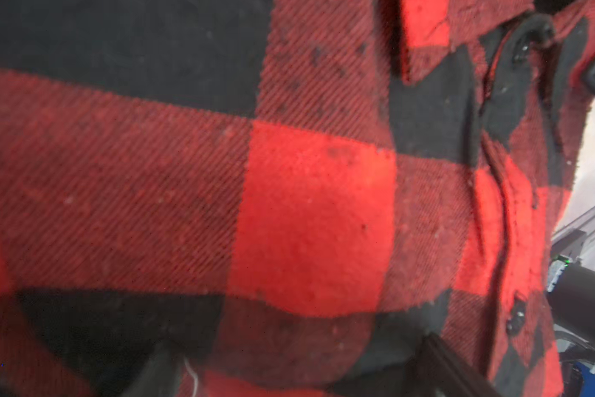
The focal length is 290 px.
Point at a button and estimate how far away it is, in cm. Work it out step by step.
Location: (515, 323)
Edges: (511, 335), (522, 301)
Size in the image = √((522 − 511)² + (335 − 301)²) = 36 px
Actual size ≈ 1.3 cm
Depth = focal length × actual size / size in the image = 290 × 1.3 / 36 = 10.5 cm
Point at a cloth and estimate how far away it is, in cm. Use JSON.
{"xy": [240, 145], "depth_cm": 6.5}
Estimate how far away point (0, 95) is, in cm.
5.1
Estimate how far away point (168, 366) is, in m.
0.073
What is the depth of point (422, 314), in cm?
9.0
